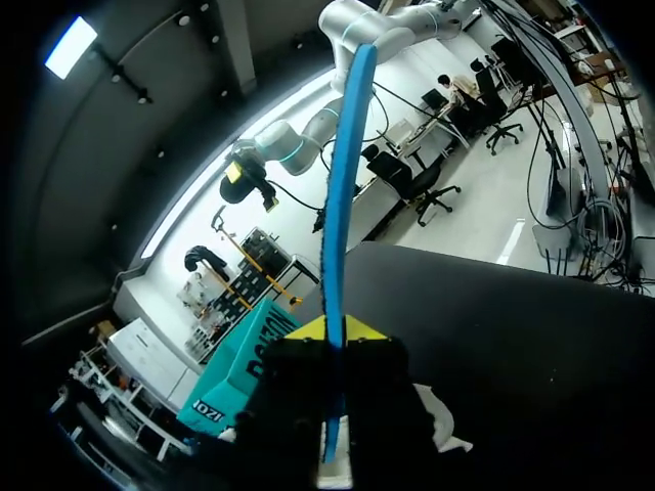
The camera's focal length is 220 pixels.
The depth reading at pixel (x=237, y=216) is 9.7 feet.
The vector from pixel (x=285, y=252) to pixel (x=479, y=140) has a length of 11.8 feet.
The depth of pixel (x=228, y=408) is 0.9 feet.
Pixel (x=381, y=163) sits 7.8 feet from the camera.
